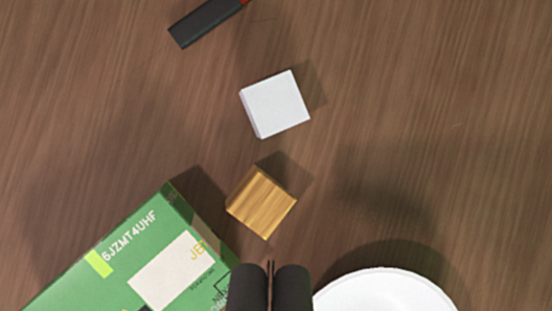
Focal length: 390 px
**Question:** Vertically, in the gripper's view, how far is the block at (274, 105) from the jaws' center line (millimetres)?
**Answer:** 30 mm up.

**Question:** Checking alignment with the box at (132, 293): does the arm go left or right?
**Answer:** Left.

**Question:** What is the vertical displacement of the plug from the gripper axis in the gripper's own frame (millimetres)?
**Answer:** 72 mm up.

